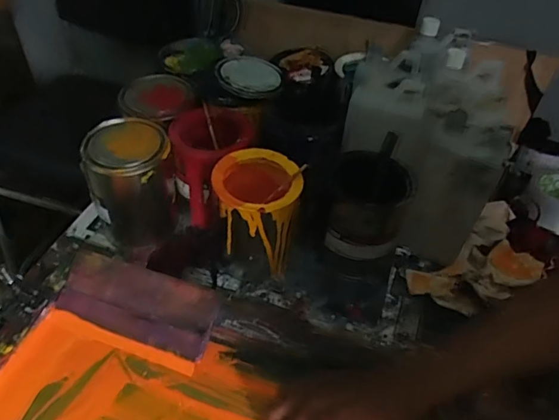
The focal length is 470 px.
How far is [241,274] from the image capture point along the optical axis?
25.01 inches

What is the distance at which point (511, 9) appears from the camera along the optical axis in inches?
35.17

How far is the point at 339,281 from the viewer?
642mm

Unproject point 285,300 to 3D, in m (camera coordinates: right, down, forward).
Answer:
(0.008, 0.119, 0.619)

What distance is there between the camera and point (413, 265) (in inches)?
26.64

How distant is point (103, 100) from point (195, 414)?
881mm

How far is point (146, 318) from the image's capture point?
0.536 m

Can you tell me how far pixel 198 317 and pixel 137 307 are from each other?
0.245ft

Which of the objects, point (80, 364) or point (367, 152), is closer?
point (80, 364)

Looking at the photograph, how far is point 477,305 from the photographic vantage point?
0.604 metres

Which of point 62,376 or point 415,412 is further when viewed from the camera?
point 62,376

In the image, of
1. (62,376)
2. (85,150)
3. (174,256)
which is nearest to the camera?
(62,376)

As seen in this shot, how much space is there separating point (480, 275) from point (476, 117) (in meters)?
0.204

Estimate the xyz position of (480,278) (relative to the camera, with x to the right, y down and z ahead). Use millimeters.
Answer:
(262, 89, 613)

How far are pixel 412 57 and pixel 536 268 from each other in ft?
1.080

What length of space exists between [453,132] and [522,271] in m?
0.208

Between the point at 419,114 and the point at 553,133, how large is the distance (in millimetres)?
398

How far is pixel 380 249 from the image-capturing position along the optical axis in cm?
60.1

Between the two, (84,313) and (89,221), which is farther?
(89,221)

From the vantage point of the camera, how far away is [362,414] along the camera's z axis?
0.406m

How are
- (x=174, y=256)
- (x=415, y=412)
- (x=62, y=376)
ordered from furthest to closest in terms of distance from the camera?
(x=174, y=256) > (x=62, y=376) > (x=415, y=412)

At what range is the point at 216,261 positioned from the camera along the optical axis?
650mm

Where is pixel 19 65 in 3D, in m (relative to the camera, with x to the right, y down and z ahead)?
(-0.619, -0.344, 1.122)
